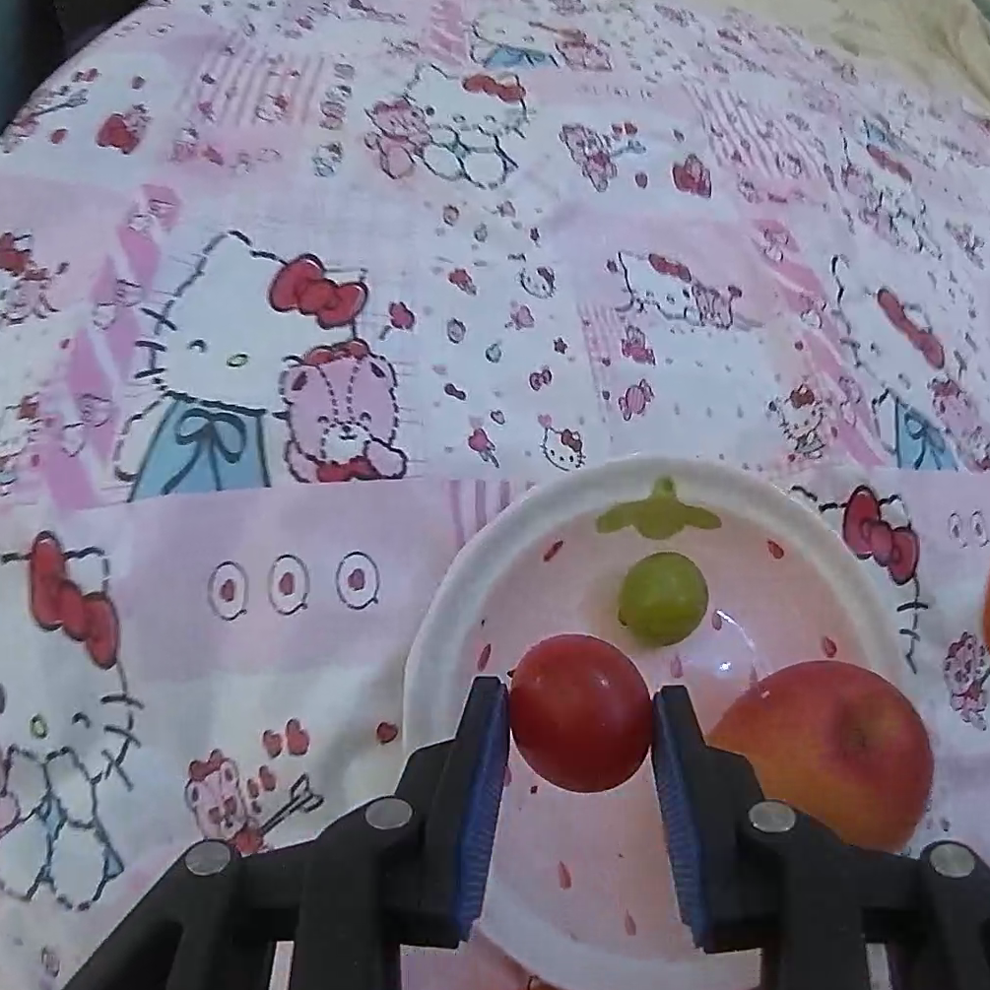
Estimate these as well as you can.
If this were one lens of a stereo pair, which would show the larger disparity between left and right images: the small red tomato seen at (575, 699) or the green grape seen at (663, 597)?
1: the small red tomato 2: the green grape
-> 1
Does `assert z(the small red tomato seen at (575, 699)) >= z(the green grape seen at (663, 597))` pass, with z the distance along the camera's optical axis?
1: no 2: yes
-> 1
